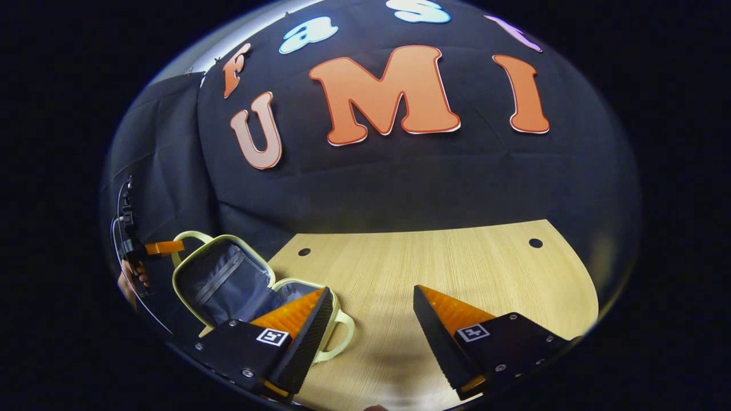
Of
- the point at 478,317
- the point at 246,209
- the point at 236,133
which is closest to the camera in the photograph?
the point at 478,317

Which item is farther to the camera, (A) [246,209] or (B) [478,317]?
(A) [246,209]

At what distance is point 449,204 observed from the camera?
0.524m

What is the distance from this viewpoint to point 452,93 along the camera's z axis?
32.6cm

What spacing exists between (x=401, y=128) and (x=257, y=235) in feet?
2.819

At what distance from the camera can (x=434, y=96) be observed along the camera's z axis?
345mm

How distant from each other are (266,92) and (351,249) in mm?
712

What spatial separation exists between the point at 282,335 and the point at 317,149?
545mm

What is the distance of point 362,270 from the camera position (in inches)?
20.75

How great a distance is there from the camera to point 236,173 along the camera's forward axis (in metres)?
0.653

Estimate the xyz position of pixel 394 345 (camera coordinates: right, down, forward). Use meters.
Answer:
(0.056, 0.321, 0.282)

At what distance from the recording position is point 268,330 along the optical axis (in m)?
0.069

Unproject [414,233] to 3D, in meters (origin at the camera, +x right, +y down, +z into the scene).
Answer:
(0.166, 0.096, 0.632)

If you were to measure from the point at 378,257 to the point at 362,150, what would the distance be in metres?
0.373

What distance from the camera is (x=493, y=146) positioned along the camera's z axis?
0.377 m

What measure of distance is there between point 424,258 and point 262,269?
1.576 feet

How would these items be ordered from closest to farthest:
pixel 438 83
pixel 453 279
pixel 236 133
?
pixel 438 83 → pixel 453 279 → pixel 236 133

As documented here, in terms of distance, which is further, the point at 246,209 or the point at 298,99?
the point at 246,209

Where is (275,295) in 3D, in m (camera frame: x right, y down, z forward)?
(-0.252, 0.267, 0.405)

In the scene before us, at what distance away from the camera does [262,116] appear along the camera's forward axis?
1.602 feet

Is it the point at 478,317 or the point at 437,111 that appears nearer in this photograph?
the point at 478,317

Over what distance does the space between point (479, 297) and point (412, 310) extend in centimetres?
16.9

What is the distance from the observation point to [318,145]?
0.511 metres
